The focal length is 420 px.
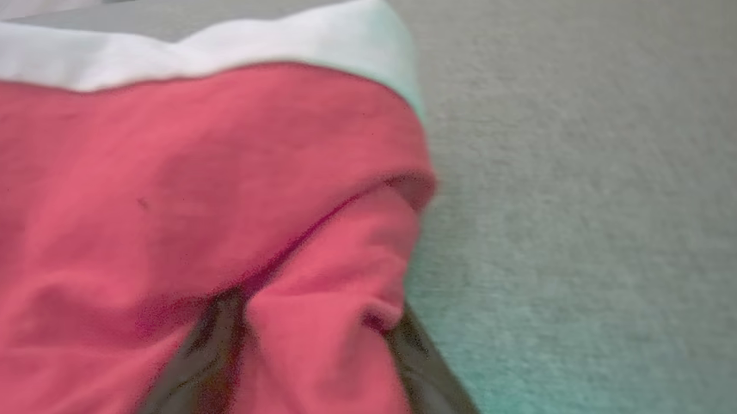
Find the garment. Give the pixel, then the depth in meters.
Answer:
(8, 247), 0.083 meters

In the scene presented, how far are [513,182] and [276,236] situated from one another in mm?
73

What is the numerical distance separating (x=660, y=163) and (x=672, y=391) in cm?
6.9

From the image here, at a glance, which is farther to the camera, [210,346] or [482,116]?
[482,116]

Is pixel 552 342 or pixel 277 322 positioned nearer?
pixel 277 322

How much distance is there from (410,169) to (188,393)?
6.5 cm

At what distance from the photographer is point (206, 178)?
0.285 ft

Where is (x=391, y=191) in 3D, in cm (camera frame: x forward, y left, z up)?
(9.8, -0.5, 0.3)

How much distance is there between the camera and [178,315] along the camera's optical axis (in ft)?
0.270

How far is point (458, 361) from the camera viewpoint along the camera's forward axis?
93 millimetres

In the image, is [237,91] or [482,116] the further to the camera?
[482,116]

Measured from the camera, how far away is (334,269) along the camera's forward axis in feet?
0.274

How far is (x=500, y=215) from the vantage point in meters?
0.120

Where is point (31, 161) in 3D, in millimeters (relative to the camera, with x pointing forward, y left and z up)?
(92, 81, 12)

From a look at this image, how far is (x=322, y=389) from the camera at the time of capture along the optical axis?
0.066 m

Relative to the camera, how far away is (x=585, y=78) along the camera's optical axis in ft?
0.536

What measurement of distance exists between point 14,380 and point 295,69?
0.282 ft

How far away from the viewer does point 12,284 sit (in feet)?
0.259
